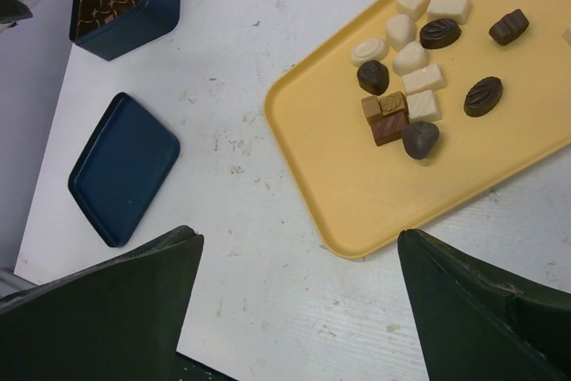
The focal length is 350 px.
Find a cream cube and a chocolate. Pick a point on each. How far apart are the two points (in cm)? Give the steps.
Cream cube: at (423, 105), depth ≈ 30.6 cm
Chocolate: at (484, 95), depth ≈ 28.4 cm
Gap across the image ≈ 4.4 cm
Depth gap = 30.6 - 28.4 = 2.2 cm
Distance = √(gap across the image² + depth gap²) = √(4.4² + 2.2²) = 4.9 cm
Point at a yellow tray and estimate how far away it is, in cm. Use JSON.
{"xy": [376, 194], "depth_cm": 32.8}
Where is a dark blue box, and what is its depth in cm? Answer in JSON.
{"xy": [150, 20], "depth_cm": 49.7}
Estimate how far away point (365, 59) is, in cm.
34.7
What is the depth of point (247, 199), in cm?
39.9
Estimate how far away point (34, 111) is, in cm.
66.1
